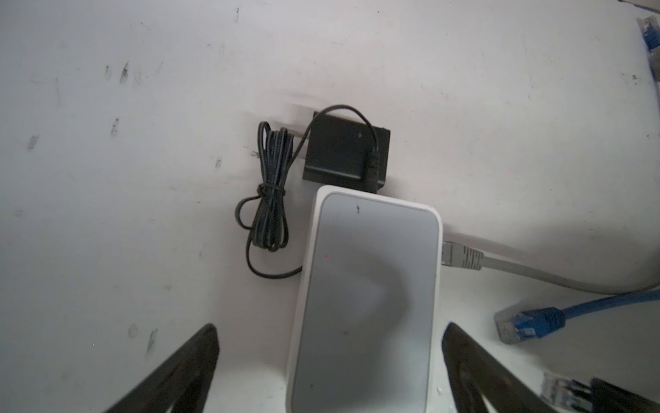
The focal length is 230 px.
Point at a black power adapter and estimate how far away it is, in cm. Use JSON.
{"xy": [340, 152], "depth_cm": 13.4}
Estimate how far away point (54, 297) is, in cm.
11.4
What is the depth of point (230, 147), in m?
0.151
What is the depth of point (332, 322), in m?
0.110
